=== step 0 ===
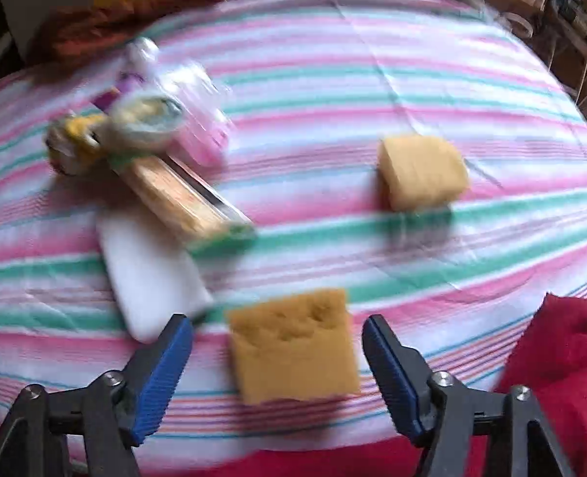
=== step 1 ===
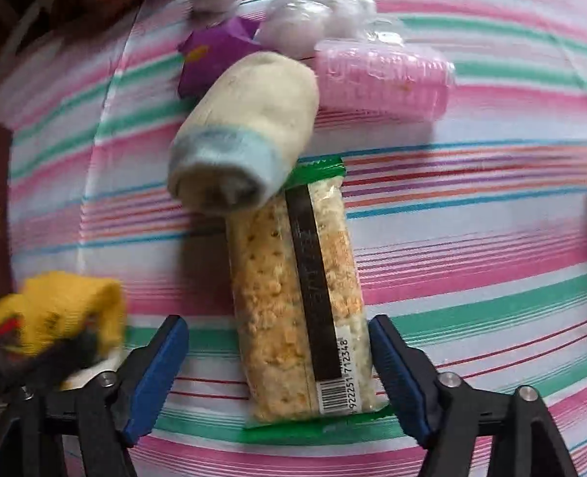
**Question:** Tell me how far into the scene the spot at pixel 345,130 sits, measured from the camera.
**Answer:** It's roughly 0.142 meters from the lens.

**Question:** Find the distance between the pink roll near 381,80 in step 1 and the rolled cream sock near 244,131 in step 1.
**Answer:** I'd say 0.065 meters.

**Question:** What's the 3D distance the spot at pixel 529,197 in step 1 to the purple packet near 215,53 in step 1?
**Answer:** I get 0.180 meters.

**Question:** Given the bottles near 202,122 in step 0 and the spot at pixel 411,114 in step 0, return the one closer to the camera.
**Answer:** the bottles near 202,122 in step 0

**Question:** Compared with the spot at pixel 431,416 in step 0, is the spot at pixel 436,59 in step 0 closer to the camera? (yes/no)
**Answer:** no

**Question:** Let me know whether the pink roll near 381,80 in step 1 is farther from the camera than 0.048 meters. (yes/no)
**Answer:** yes

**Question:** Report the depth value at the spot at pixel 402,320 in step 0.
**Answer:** I'd estimate 0.189 meters.

